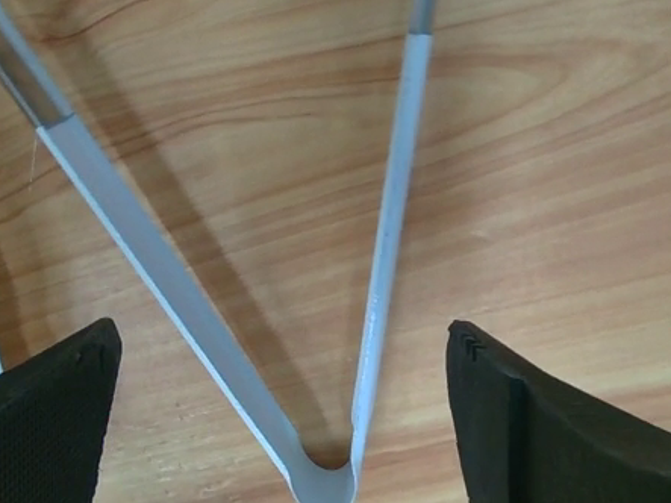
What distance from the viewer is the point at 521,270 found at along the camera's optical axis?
204 millimetres

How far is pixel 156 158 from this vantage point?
0.644 feet

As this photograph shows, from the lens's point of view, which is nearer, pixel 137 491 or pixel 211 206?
pixel 211 206

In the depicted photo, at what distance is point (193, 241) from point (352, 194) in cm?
5.2

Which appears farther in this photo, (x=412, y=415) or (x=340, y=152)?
(x=412, y=415)

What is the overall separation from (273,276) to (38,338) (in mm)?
84

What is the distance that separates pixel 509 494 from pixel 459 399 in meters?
0.035

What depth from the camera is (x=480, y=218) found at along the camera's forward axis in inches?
7.84

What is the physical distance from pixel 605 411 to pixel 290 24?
0.446 ft

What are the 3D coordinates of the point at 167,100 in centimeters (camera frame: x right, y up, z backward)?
(-5.0, 4.5, -19.1)

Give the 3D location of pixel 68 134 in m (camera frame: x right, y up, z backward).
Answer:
(-0.080, 0.035, -0.193)

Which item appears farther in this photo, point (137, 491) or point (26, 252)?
point (137, 491)

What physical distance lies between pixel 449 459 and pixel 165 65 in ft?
0.516

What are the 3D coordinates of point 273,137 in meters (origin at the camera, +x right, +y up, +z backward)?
(-0.019, 0.034, -0.194)

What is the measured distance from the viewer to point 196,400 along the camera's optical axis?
0.220 metres

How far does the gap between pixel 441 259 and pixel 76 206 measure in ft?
0.378

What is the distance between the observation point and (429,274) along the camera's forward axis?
0.672 ft

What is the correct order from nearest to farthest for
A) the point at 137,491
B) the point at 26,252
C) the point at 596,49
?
the point at 596,49
the point at 26,252
the point at 137,491

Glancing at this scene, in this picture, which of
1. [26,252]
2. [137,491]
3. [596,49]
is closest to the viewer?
[596,49]

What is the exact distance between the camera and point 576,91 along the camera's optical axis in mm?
188

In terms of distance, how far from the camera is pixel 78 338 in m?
0.127

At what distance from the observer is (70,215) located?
0.202 meters

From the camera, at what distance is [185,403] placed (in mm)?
221
